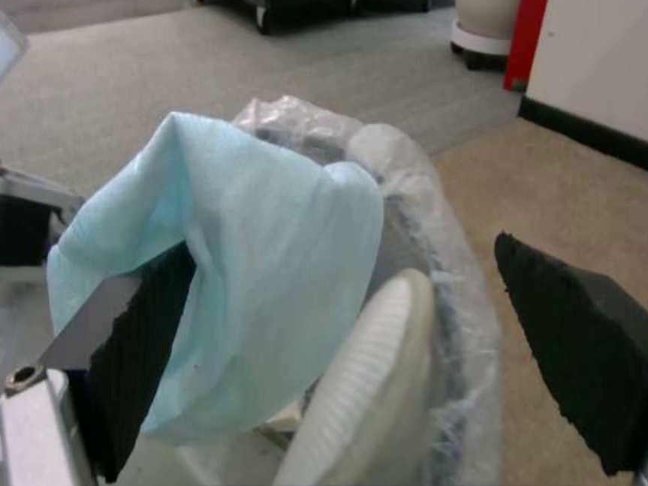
Q1. Estimate how far from the lens the spot at (426, 61) is. I need it in meters.
A1. About 1.51 metres

Q2. which of the spot at (581, 253) and the spot at (544, 144) does the camera see from farther away
A2. The spot at (544, 144)

Q3. From the camera, how far is the spot at (550, 212), in meters?
A3. About 0.77 metres

Q4. Estimate the distance between the camera and the spot at (339, 62). I need it in meters.
A4. About 1.53 metres

Q5. Not the pixel distance, the real one: how far is the spot at (507, 43) from the spot at (426, 61), in meters?
A5. About 0.30 metres

Q6. Camera distance of the spot at (342, 80), in meters?
A6. About 1.37 metres

Q7. Not the pixel distance, the real one: how far is the spot at (581, 253) from the spot at (342, 80), in meters?
A7. About 0.94 metres

